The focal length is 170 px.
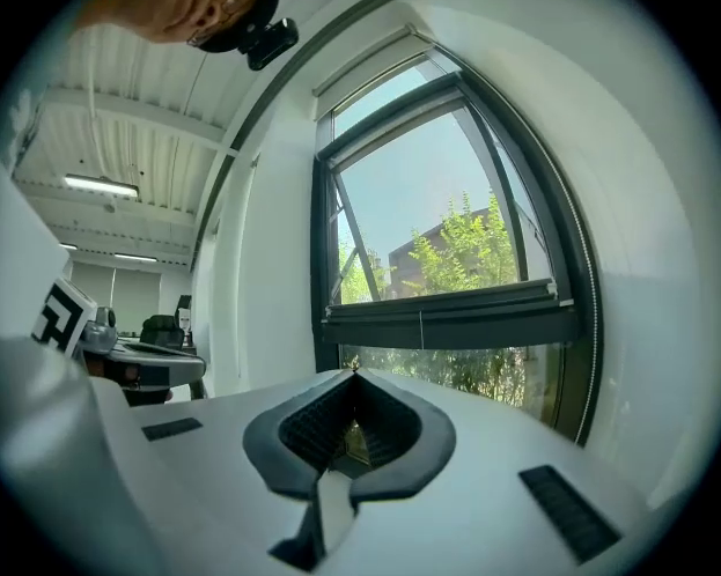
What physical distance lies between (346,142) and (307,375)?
973 mm

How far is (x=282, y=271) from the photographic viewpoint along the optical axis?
555 millimetres

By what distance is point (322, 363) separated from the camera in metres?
0.627

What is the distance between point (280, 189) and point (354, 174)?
371 millimetres

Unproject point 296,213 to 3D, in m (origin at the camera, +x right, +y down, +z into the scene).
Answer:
(-0.247, -0.291, 0.626)

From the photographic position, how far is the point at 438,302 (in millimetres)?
406

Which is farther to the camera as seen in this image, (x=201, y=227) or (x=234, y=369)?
(x=201, y=227)

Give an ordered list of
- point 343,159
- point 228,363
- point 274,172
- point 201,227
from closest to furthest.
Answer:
point 274,172 < point 343,159 < point 228,363 < point 201,227

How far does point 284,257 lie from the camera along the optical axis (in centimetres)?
56.4

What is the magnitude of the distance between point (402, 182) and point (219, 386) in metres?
1.646

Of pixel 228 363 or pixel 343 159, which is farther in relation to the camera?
pixel 228 363

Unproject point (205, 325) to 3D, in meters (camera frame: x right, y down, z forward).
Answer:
(-2.407, 0.604, 2.163)

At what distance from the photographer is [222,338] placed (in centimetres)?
102.0

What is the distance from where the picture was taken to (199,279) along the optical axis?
2.173m

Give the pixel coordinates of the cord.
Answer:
[421, 332]

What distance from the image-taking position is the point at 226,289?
108.5 cm

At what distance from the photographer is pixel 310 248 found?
0.664m

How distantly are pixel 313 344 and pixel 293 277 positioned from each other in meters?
0.252
